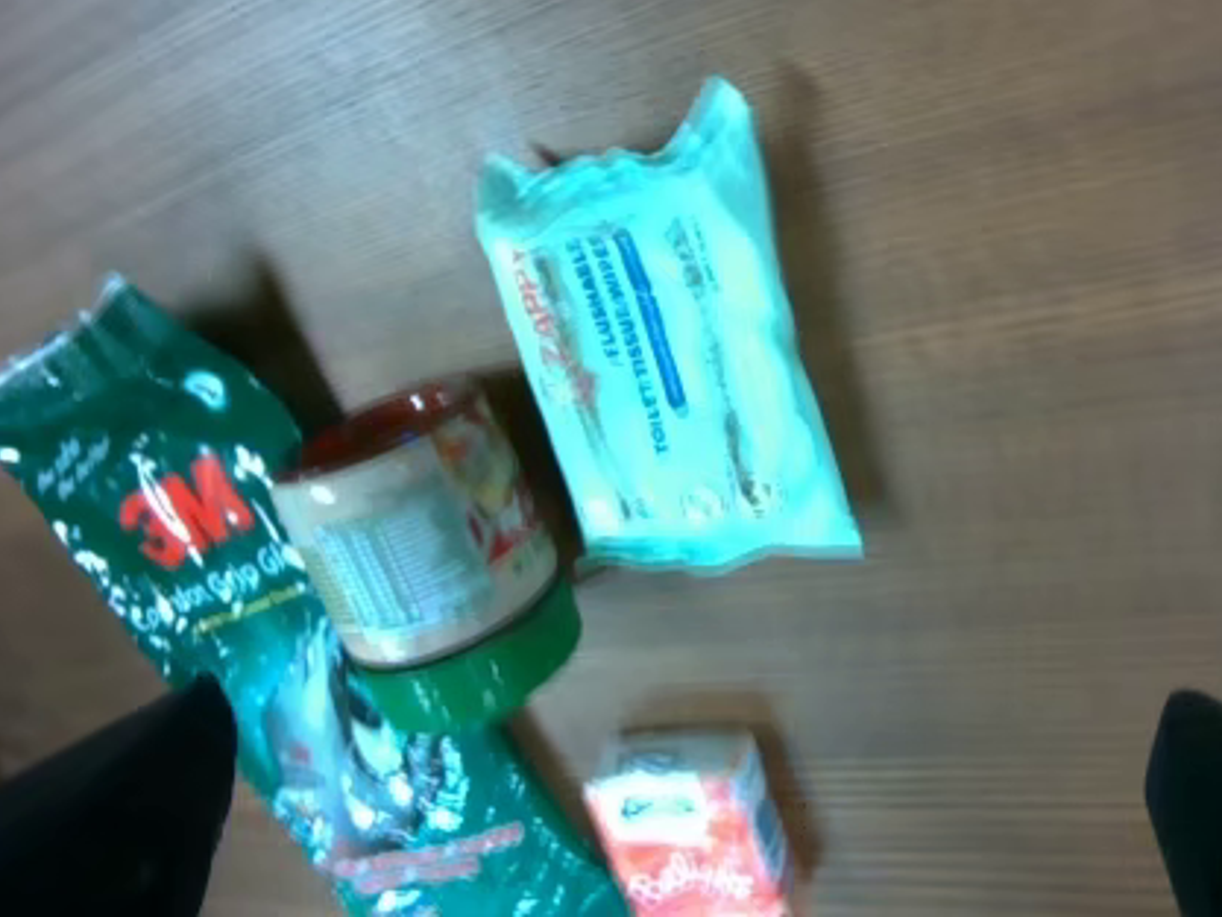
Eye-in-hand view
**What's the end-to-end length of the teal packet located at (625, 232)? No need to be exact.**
Around 116 mm.

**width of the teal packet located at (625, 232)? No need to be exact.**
Around 70 mm.

